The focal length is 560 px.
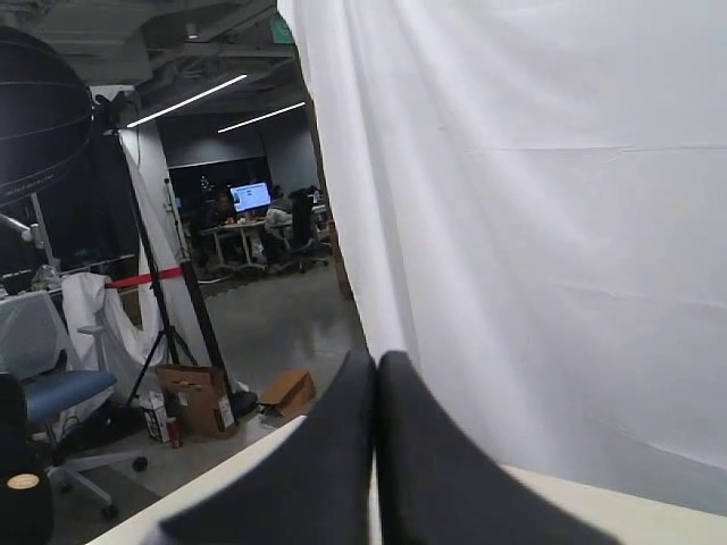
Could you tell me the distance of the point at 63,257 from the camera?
401.3 centimetres

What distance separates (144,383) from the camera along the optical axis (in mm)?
2734

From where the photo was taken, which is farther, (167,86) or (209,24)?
(167,86)

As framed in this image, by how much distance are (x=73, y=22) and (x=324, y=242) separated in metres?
3.283

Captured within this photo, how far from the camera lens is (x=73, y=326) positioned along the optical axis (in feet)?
8.124

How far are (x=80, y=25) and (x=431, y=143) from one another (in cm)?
401.6

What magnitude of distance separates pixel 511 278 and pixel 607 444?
1.130ft

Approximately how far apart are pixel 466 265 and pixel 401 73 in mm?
402

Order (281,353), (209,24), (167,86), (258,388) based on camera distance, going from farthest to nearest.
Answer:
(167,86), (209,24), (281,353), (258,388)

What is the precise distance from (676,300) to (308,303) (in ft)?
14.278

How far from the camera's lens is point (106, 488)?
7.935 feet

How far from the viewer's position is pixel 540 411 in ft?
3.590

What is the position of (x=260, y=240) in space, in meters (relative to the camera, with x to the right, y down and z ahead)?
(-1.156, -0.111, 6.370)

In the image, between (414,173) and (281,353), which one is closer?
(414,173)

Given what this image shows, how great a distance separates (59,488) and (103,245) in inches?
83.69

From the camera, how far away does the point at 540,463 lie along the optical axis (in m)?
1.095

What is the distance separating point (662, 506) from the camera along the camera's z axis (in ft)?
2.319

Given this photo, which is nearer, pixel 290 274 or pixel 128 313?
pixel 128 313

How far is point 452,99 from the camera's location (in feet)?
3.455

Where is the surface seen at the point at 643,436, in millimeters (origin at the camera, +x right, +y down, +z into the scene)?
(490, 326, 986)

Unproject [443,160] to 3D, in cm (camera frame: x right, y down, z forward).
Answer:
(16.0, -17.5, 110.0)

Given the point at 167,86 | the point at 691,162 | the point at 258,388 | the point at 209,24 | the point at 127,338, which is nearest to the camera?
the point at 691,162

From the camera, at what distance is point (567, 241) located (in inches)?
38.67
